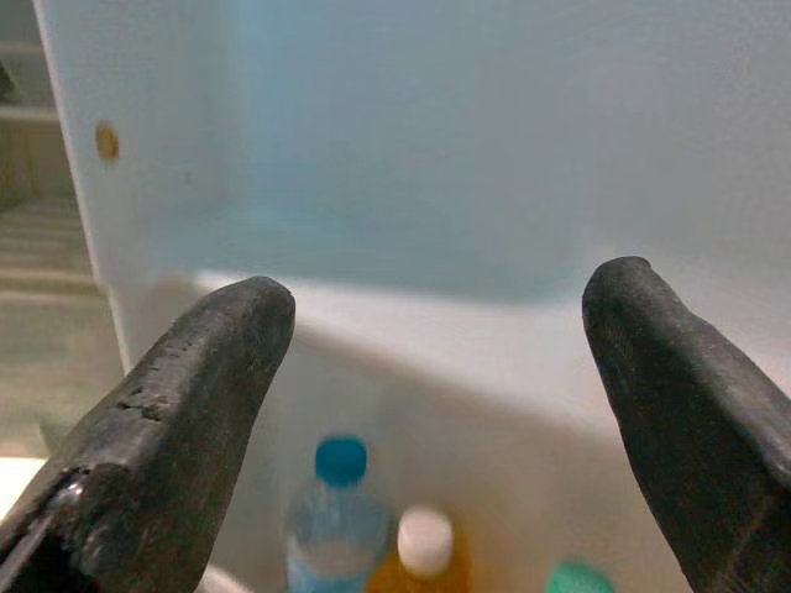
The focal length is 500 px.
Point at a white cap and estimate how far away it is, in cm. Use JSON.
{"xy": [424, 528], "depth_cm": 25.7}
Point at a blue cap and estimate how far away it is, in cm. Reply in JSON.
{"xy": [341, 457], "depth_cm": 28.1}
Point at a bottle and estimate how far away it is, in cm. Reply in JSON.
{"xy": [336, 524], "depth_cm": 29.0}
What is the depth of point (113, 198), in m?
0.225
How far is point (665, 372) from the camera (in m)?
0.072
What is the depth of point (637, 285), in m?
0.086
